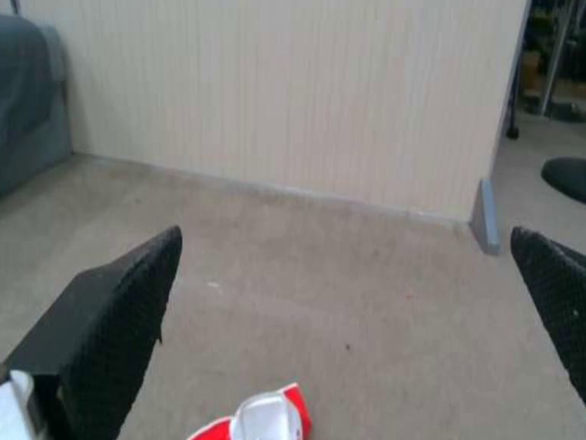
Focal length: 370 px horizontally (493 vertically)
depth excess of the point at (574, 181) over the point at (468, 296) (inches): 22.6
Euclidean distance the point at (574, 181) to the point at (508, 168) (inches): 9.8
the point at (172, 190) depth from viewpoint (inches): 42.2
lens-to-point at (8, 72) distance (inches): 36.7
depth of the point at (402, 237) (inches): 38.4
